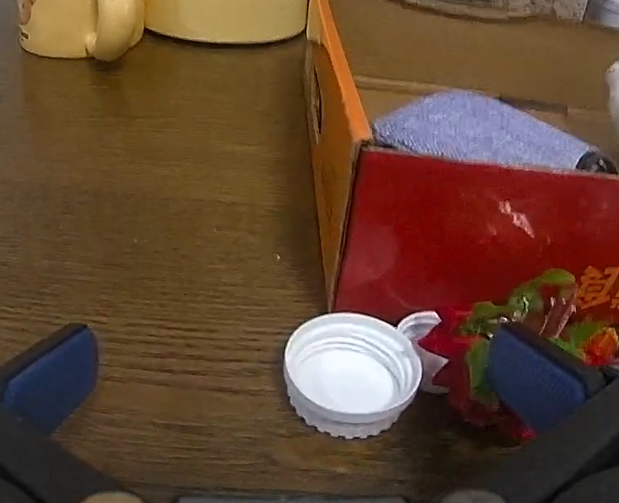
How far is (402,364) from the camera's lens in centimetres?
18.1

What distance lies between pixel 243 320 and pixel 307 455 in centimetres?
5.9

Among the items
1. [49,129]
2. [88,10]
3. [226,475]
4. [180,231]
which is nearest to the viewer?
[226,475]

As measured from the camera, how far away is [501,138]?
0.27 m

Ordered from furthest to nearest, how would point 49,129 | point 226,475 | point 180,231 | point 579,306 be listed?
point 49,129, point 180,231, point 579,306, point 226,475

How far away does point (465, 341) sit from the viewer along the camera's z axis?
17.3cm

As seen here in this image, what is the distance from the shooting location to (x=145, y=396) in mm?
181

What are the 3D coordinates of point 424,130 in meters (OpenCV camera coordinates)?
(0.049, -0.051, 0.258)

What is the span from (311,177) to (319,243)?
59 mm

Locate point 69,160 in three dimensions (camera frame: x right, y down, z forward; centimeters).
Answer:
(-11.6, -4.2, 28.1)

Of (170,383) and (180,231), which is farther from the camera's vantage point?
(180,231)

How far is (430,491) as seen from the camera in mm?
165

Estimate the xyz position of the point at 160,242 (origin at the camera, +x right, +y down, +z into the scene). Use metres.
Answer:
(-0.059, -0.003, 0.241)

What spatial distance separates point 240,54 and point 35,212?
22.3 centimetres

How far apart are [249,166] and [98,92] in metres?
0.12

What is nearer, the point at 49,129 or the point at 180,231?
the point at 180,231

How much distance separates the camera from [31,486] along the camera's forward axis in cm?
6.5

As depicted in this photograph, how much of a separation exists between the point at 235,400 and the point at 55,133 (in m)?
0.19

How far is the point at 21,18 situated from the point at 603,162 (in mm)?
372

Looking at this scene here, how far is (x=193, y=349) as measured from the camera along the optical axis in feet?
0.65

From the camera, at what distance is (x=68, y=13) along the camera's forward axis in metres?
0.36

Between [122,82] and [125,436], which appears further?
[122,82]

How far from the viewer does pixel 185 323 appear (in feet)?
0.68
